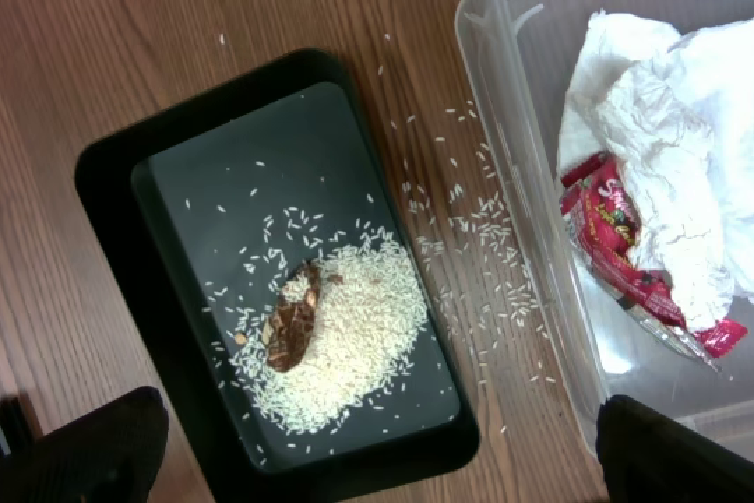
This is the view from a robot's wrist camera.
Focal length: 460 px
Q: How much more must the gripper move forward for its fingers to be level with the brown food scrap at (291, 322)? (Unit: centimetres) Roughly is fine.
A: 17
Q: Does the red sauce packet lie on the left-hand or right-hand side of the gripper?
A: right
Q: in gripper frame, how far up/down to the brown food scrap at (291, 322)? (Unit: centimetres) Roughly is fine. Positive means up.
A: -10
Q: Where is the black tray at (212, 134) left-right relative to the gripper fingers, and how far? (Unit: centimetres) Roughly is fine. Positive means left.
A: 12
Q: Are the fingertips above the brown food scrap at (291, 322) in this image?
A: no
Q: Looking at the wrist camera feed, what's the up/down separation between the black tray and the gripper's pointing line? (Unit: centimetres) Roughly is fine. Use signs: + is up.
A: 1
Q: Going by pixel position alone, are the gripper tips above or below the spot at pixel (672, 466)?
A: above
